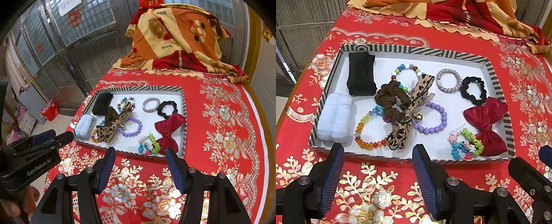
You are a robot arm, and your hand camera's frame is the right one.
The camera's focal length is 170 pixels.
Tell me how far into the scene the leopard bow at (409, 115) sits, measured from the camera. 27.0 cm
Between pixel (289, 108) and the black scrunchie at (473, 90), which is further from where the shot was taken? the black scrunchie at (473, 90)
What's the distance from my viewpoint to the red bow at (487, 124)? 28.7 cm
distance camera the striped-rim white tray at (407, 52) 35.1 cm
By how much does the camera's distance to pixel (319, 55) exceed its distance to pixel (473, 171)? 6.2 cm
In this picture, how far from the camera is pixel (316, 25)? 79.2 cm
